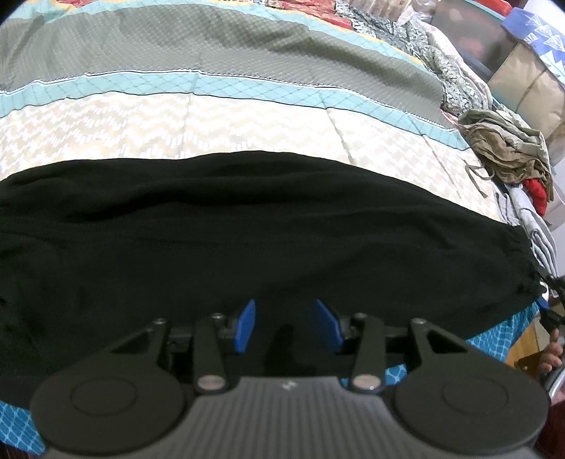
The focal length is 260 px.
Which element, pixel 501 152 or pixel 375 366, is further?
pixel 501 152

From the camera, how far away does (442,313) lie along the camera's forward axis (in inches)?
9.04

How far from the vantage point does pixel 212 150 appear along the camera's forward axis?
282 millimetres

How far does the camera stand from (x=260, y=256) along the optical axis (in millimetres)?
208

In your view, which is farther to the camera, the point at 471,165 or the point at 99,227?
the point at 471,165

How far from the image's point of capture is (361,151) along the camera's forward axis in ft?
1.169

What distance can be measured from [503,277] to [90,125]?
0.598 m

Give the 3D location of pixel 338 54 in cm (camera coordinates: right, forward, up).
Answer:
(11.5, 49.1, 43.8)

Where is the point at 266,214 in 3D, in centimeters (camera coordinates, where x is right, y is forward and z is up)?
(-1.9, 23.2, 2.6)

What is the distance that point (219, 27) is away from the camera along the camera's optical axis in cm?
40.1

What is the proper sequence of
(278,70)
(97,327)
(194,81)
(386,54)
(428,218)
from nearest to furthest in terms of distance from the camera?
1. (97,327)
2. (428,218)
3. (194,81)
4. (278,70)
5. (386,54)

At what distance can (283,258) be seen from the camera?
213mm

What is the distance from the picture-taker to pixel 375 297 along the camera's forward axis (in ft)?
0.720

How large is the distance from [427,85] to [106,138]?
2.567 ft

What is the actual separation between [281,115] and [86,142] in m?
0.272

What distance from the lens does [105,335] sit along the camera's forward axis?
13.9cm

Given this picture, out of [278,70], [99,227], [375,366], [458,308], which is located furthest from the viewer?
[278,70]

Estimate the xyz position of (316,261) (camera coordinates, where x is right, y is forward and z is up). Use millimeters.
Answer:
(24, 221, -14)

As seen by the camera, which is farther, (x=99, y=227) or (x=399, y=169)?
(x=399, y=169)

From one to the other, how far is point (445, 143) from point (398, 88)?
205mm

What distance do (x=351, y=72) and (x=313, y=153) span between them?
35.5 cm

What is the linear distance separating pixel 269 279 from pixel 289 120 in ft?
0.849

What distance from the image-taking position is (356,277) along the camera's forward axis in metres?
0.224
